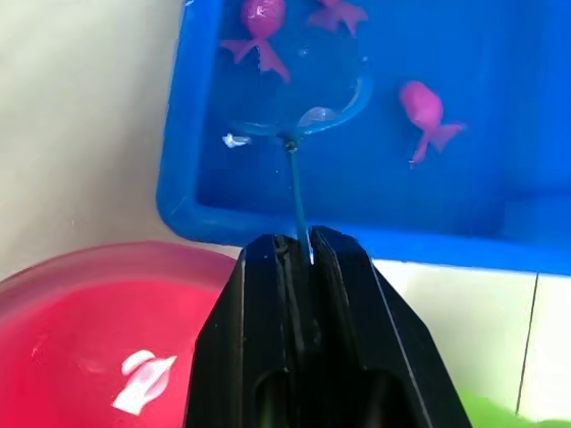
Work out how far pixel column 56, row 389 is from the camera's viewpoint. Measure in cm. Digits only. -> 15.9
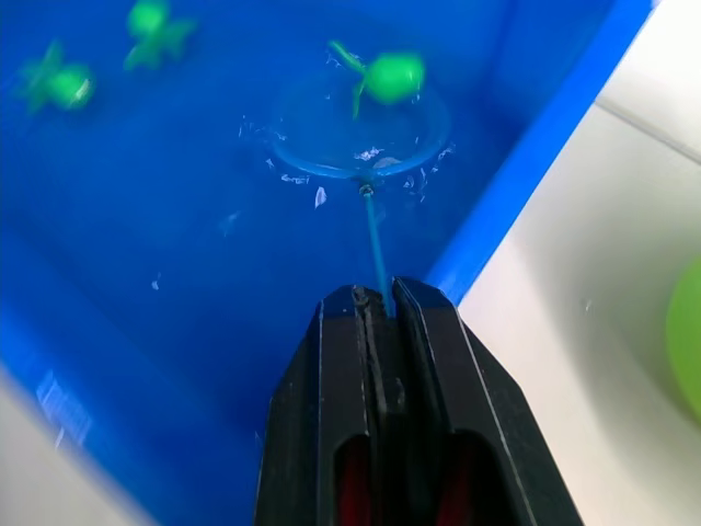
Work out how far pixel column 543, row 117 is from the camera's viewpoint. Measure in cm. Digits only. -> 11.2
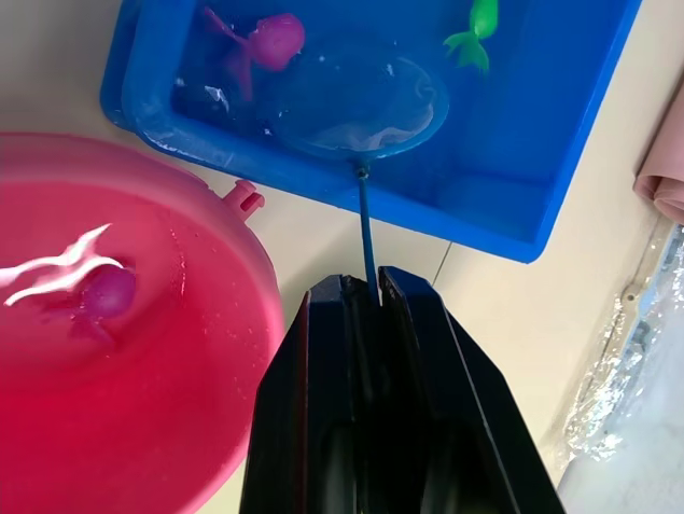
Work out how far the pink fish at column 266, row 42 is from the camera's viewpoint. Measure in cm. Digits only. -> 16.4
